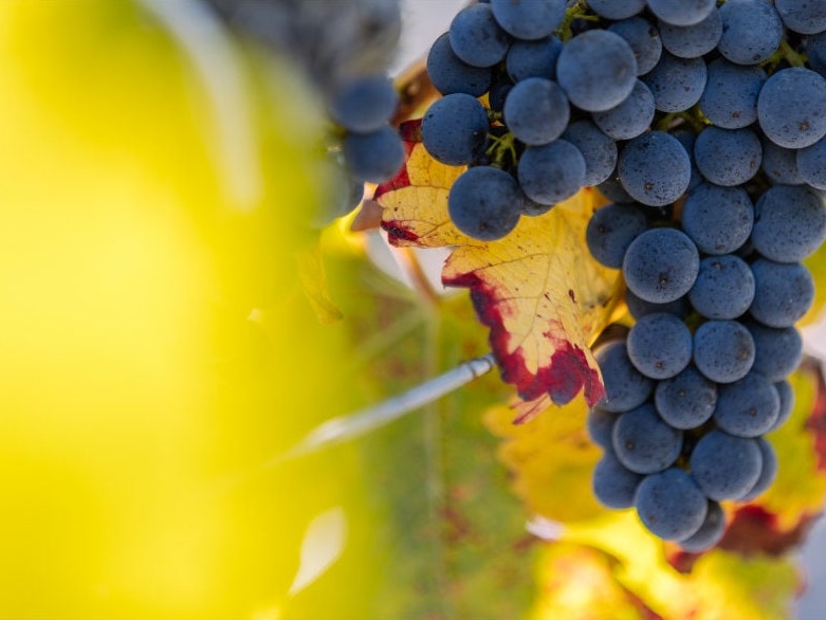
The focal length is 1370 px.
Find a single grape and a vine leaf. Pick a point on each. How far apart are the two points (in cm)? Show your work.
Single grape: pixel (660, 265), depth ≈ 23.2 cm
Vine leaf: pixel (513, 279), depth ≈ 23.6 cm
Gap across the image ≈ 2.5 cm
Depth gap = 23.6 - 23.2 = 0.4 cm
Straight-line distance = √(gap across the image² + depth gap²) = √(2.5² + 0.4²) = 2.5 cm
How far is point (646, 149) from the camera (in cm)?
22.3
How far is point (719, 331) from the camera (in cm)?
23.9
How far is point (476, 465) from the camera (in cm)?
32.6
